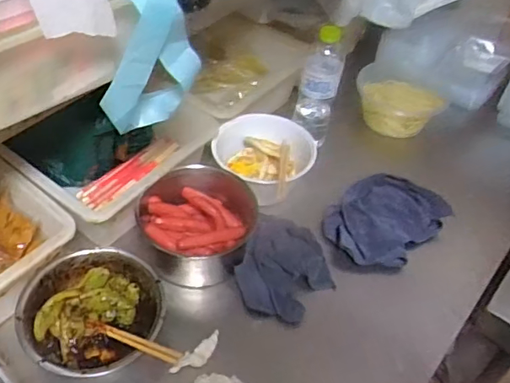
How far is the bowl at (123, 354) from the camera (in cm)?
69.9
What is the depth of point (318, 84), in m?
0.87
